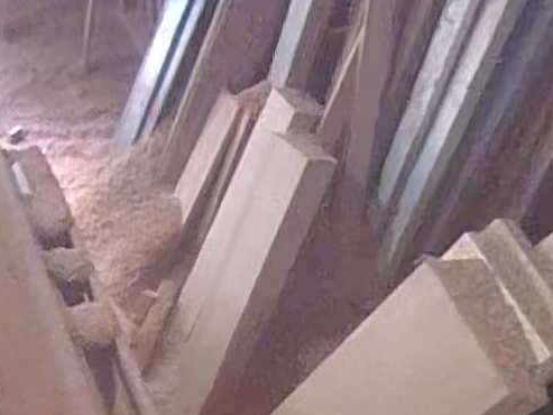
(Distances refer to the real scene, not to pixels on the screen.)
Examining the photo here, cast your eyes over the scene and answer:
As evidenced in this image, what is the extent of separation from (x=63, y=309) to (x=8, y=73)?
1.336 m

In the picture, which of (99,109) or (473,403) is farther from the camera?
(99,109)

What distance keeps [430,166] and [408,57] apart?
0.217m

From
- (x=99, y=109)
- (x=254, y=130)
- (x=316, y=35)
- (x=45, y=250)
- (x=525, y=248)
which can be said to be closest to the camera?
(x=45, y=250)

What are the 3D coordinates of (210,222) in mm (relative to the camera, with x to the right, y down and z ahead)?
(-123, 28, 1340)

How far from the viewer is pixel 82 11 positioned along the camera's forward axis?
1868 mm

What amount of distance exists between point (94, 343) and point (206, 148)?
627 millimetres

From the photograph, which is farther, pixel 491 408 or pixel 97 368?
pixel 491 408

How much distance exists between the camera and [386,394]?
975 mm

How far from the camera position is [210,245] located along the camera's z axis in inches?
53.68

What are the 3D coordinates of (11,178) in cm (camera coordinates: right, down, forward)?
(-32.3, -3.6, 86.2)

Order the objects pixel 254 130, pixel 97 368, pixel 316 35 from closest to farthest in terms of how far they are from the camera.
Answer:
pixel 97 368, pixel 254 130, pixel 316 35

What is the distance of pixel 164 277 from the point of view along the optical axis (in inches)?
53.58

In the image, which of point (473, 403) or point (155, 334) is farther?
point (155, 334)

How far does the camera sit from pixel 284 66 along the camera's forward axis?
61.20 inches

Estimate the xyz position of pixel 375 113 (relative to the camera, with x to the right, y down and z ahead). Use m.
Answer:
(0.173, -0.165, 1.333)

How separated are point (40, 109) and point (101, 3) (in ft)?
1.023

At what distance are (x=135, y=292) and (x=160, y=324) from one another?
8.4 centimetres

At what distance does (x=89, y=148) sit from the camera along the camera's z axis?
182.0cm

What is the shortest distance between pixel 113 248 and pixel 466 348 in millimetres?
789

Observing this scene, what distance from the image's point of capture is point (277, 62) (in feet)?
5.060

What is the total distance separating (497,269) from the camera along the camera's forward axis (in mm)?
979

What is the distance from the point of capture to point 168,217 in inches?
54.63
